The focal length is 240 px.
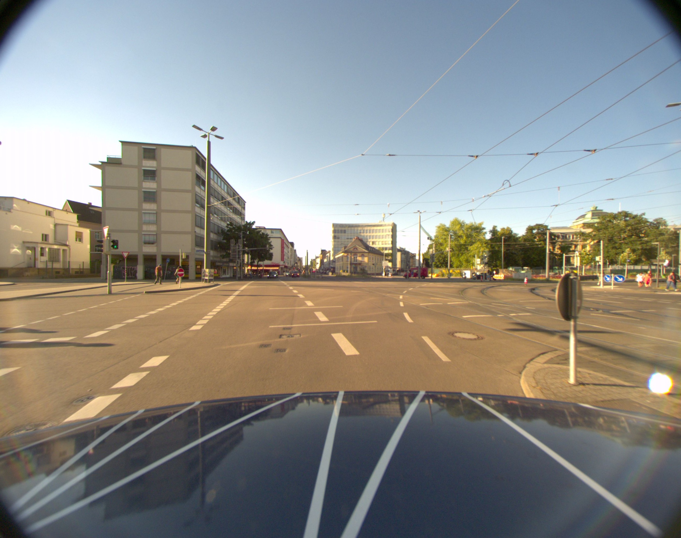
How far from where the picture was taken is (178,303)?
11.4 m

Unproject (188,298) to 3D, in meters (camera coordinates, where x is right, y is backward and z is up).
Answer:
(-8.31, -12.96, -1.47)

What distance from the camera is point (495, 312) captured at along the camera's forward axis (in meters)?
9.40

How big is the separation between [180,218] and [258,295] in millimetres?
28887

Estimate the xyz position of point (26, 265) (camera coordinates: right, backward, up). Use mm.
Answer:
(-46469, -35191, 851)

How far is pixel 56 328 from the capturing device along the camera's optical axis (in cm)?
688

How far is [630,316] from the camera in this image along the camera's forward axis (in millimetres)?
8814

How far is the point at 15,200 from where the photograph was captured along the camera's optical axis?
33.9 m

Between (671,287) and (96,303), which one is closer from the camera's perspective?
(96,303)

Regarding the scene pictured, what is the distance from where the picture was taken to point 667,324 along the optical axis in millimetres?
7445

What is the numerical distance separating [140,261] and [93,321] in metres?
33.8

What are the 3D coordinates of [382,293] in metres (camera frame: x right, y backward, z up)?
(2.79, -16.60, -1.51)

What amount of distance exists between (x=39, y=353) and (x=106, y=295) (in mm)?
11693

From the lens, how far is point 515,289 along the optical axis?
2090 cm

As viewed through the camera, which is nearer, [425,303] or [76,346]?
[76,346]

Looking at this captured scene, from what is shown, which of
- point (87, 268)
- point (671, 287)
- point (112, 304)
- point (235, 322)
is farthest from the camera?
point (87, 268)

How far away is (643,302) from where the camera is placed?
13.1 m

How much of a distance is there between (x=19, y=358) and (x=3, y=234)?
160ft

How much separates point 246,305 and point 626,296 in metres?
24.5

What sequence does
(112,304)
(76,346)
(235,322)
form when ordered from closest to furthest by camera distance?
(76,346), (235,322), (112,304)

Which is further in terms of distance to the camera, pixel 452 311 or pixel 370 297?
pixel 370 297

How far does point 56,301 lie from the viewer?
11859 millimetres

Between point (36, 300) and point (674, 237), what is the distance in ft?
469
